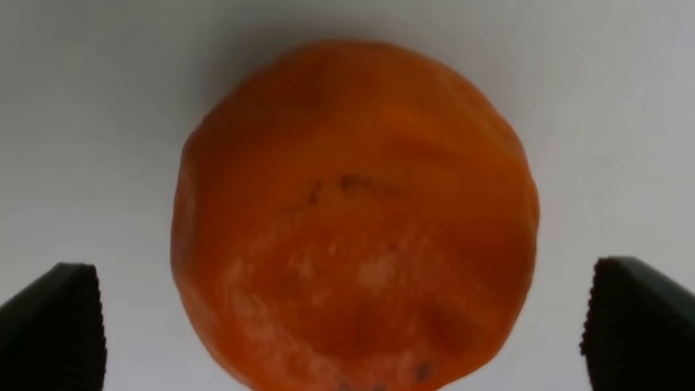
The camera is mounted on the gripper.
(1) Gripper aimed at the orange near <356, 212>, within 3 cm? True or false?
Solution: True.
